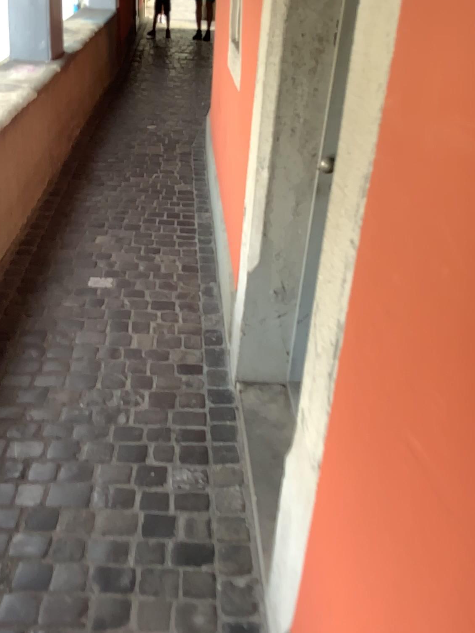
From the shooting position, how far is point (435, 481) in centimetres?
62

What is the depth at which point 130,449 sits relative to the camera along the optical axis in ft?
6.90

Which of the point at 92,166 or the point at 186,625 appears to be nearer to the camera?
the point at 186,625

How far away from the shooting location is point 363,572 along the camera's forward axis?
0.87m

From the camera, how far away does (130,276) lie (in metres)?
3.06

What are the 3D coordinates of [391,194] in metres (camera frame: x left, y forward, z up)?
(-0.18, 0.78, 0.14)

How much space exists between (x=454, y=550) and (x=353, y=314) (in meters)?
0.41

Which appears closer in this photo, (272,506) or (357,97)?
(357,97)

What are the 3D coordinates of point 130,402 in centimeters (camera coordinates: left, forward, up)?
(37, 230, -30)

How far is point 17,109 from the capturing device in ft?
10.3

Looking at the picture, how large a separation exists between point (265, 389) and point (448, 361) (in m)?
1.80

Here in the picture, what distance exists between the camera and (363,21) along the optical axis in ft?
3.01

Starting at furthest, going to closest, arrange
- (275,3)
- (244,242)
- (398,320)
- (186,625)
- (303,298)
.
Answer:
(244,242) → (303,298) → (275,3) → (186,625) → (398,320)

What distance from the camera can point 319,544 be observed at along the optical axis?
1.12 meters

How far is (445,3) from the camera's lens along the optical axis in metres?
0.63

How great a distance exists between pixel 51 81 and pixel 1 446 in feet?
8.63

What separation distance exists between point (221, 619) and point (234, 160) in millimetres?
1923

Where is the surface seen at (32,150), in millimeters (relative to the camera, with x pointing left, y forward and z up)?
(1096, 3491, 887)

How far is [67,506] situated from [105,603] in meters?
0.33

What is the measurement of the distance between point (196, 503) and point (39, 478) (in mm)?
468

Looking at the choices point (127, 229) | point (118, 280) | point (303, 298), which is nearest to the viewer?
point (303, 298)

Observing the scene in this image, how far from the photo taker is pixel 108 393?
2.33 meters

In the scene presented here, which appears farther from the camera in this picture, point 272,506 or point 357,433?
point 272,506
